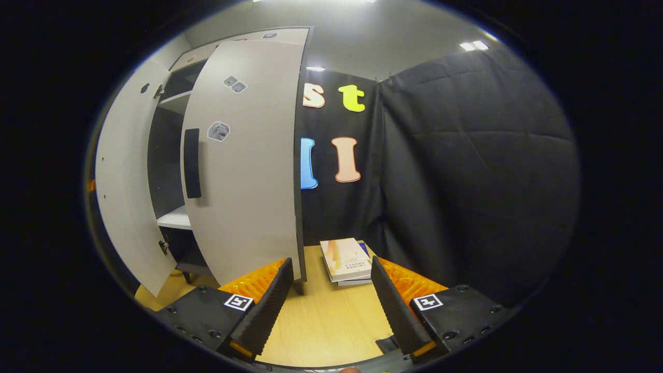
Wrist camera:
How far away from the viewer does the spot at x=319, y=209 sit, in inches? Roughly 39.9 in
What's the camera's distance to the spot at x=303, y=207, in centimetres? Roughly 96.7 cm
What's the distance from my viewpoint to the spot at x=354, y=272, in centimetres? Roughly 57.3 cm
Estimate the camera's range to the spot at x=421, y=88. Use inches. Roughly 28.6 in
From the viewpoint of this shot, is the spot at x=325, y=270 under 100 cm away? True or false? True
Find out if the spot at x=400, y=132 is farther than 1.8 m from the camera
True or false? False
